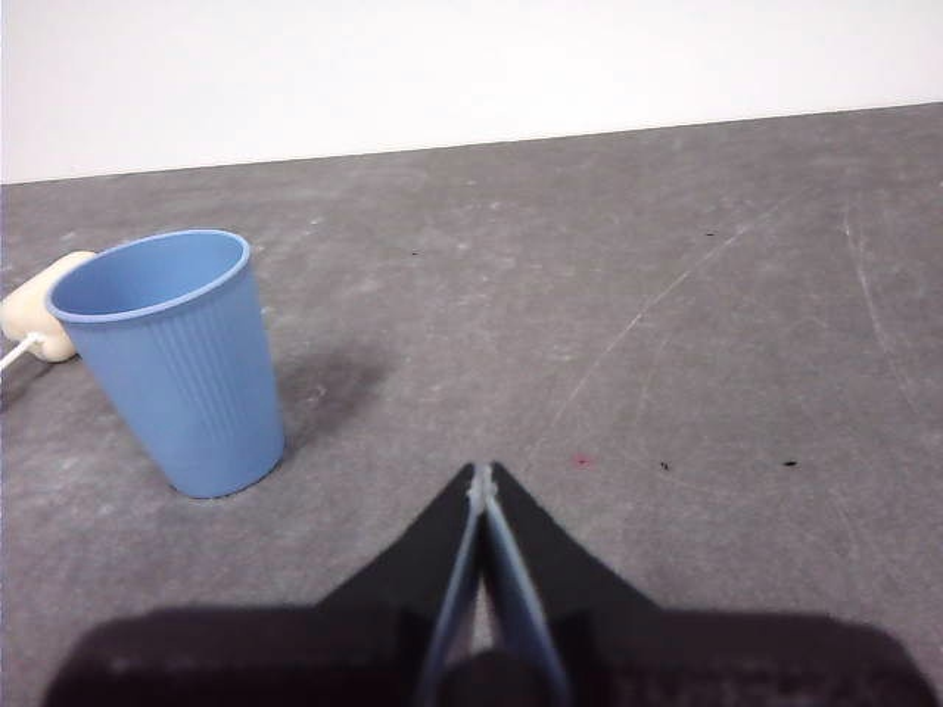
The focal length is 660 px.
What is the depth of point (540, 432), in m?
0.323
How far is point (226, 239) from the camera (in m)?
0.293
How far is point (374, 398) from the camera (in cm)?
36.4
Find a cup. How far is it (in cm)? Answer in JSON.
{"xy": [158, 312], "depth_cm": 24.0}
